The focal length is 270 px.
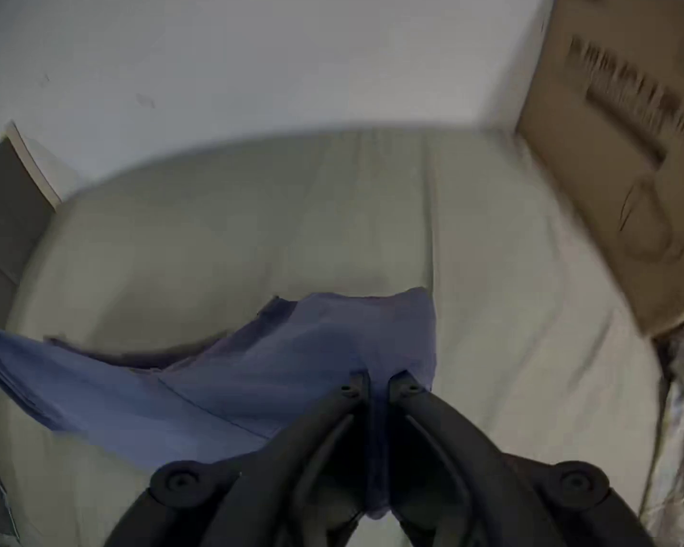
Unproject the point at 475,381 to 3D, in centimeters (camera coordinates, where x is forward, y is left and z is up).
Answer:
(24.2, -13.3, -11.3)

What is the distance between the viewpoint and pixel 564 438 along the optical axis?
0.190m

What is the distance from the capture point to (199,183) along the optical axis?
1.481 ft

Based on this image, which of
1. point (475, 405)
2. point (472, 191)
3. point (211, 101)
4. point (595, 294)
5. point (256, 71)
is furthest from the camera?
point (211, 101)

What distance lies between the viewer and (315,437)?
70 millimetres

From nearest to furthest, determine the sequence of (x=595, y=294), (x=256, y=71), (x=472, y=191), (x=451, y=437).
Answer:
(x=451, y=437)
(x=595, y=294)
(x=472, y=191)
(x=256, y=71)

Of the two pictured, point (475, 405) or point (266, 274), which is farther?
point (266, 274)

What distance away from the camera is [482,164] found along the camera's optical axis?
42.4 centimetres

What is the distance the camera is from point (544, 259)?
0.308m

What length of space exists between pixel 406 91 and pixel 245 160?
0.372 meters

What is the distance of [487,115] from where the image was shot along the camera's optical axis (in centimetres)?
52.9

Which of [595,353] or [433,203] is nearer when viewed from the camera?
[595,353]

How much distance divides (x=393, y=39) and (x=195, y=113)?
46.3 centimetres

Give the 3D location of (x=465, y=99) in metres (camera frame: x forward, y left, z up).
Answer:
(0.502, -0.278, 0.410)

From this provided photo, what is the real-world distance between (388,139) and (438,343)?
1.293ft

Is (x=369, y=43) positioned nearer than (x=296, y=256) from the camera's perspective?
No

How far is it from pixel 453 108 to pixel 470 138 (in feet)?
0.395

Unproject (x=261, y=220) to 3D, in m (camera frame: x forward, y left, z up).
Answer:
(0.383, 0.119, 0.076)

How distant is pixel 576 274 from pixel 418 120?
445mm

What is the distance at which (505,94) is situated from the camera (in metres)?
0.476

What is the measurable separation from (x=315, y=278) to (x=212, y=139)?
18.36 inches

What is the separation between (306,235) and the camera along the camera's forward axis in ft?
1.185

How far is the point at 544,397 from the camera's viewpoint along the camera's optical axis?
0.219m
